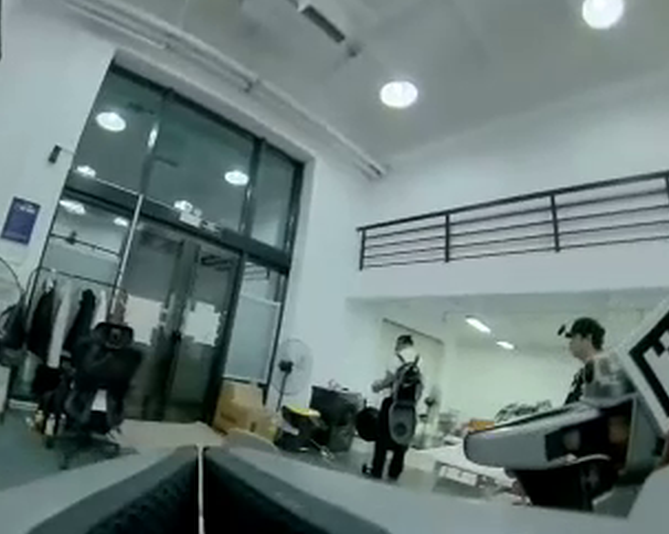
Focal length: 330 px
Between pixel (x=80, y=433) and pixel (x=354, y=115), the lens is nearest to pixel (x=80, y=433).
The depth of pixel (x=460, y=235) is 5.30 m.
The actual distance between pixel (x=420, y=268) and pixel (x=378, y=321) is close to 1.72 m.
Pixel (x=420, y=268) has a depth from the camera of 5.52 m.
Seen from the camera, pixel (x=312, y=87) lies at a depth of 5.32 m.
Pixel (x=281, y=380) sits 4.64 m from the camera.
